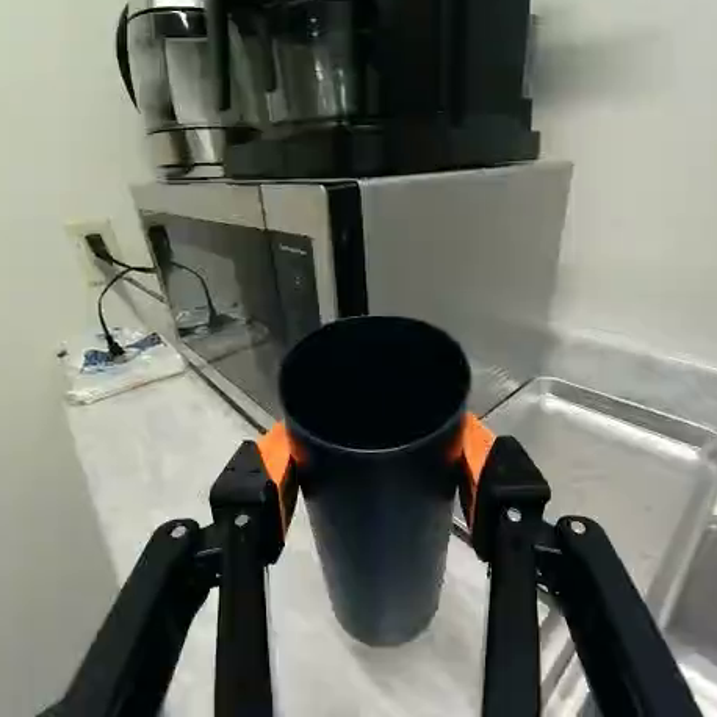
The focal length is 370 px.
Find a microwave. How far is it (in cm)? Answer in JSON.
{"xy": [260, 262], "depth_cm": 33.2}
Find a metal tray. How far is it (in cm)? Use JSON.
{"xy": [633, 467], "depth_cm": 42.5}
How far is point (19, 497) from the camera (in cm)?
66.3
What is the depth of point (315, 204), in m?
0.243
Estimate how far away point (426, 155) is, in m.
0.322
